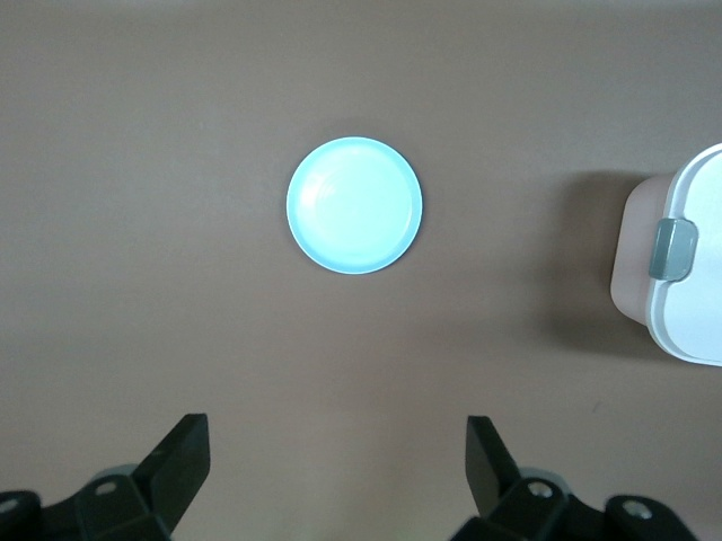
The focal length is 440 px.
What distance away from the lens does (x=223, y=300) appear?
2.084 feet

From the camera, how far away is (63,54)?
1.962 feet

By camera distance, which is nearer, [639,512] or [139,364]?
[639,512]

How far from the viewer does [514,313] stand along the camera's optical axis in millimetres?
624

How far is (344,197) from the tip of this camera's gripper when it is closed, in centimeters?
47.0

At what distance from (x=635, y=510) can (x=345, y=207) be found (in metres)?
0.537

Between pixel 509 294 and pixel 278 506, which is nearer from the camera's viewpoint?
pixel 509 294

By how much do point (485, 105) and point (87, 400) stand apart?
72.7cm

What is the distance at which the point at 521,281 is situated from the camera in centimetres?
61.8

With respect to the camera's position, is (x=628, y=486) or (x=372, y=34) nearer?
(x=372, y=34)

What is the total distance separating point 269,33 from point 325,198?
235 mm

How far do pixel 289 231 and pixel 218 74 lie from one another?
23.4 cm

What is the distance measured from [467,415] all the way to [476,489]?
1.782 ft

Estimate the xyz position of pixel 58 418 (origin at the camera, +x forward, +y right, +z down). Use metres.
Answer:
(0.667, -0.472, 0.221)

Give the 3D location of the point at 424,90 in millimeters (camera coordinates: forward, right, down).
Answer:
(589, 81, -250)

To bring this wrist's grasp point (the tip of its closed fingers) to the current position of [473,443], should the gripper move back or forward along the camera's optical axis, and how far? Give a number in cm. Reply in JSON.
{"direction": "back", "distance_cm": 2.4}

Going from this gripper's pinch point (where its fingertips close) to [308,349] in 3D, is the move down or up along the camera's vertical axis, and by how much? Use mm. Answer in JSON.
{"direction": "down", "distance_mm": 47}

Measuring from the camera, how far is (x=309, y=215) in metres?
0.606

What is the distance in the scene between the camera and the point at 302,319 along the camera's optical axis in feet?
2.083

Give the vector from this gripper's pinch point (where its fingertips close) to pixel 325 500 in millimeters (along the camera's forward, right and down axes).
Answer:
(506, -50, 286)

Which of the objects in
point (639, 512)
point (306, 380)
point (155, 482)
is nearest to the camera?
point (639, 512)

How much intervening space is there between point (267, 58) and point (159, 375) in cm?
48.4

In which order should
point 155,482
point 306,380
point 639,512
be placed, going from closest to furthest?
point 639,512
point 155,482
point 306,380

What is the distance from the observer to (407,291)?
0.625 metres

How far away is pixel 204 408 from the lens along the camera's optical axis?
0.657 meters

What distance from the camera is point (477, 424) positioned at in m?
0.143

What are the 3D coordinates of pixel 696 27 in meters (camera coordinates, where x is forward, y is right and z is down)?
(0.569, 0.434, -0.324)
